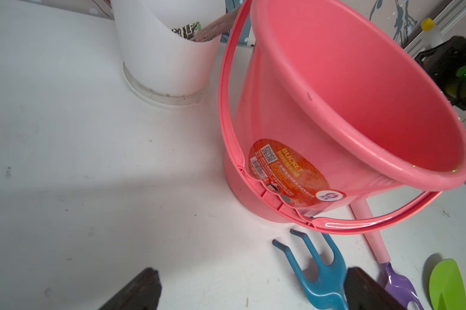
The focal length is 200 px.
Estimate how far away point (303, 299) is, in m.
0.23
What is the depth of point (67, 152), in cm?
21.1
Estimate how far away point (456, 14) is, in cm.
57.6
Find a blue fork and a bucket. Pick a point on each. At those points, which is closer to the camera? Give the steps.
Blue fork: at (323, 290), depth ≈ 22.4 cm
Bucket: at (344, 127), depth ≈ 10.6 cm
Depths: 10.6 < 22.4
Closer to the camera: bucket
